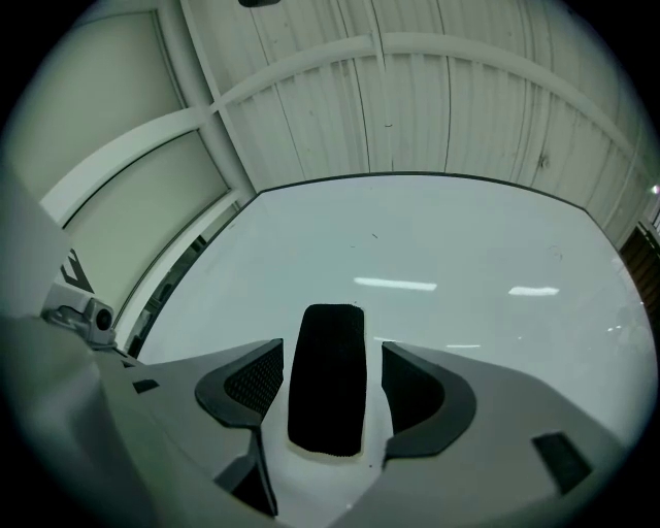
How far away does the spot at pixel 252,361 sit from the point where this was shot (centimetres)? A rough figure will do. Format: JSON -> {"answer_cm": 7}
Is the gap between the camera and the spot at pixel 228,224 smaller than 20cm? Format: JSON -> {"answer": false}
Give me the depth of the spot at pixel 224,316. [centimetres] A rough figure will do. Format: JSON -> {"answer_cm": 19}
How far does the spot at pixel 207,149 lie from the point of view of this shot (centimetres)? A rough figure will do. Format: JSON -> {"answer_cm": 118}
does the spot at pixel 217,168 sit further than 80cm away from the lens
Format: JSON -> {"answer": true}
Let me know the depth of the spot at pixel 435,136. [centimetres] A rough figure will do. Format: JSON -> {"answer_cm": 95}
